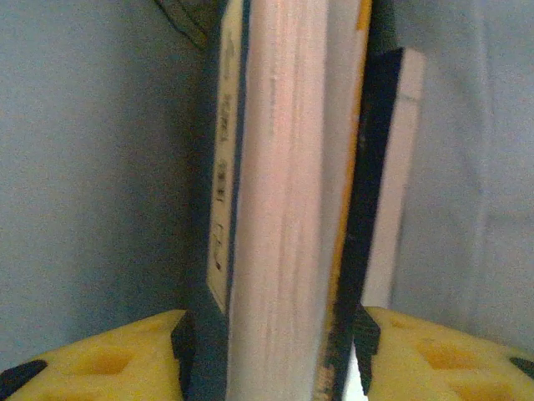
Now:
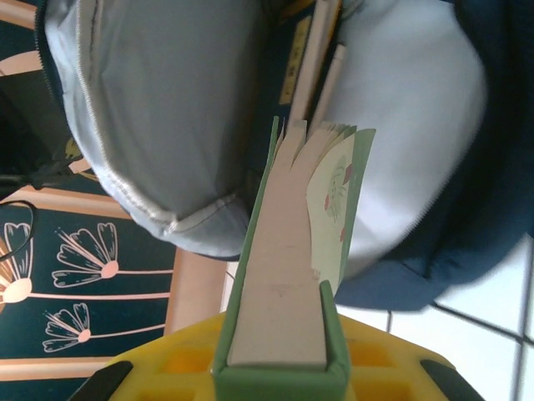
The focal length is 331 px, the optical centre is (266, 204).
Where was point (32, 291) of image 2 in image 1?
out of view
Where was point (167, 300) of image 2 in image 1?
out of view
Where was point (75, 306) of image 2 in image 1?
out of view
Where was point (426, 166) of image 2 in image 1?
out of view
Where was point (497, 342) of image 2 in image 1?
out of view
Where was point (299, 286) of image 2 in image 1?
moved
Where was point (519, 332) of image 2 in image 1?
out of view
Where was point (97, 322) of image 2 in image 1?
out of view
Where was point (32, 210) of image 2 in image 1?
out of view
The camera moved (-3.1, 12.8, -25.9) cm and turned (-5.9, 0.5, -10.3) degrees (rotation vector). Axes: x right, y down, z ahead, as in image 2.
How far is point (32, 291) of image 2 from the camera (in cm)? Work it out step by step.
Same point in image 1: out of view, so can't triangulate
Estimated depth: about 64.4 cm
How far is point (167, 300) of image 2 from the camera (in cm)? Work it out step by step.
Same point in image 1: out of view, so can't triangulate
Estimated depth: about 74.5 cm
